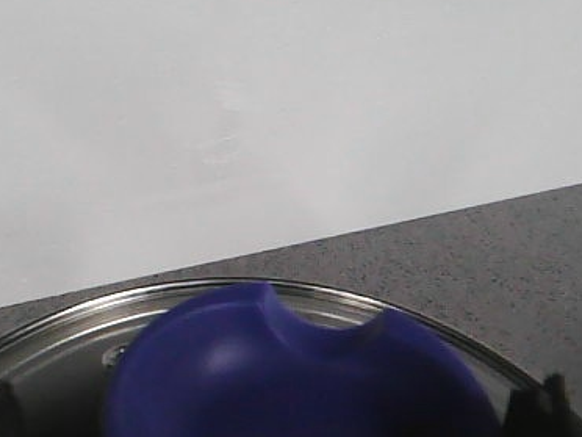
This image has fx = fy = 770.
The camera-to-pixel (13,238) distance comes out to 381 millimetres.
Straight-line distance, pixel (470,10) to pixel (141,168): 206 millimetres.
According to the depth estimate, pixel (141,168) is 393 millimetres from the camera.
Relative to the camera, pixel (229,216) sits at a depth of 439 millimetres.
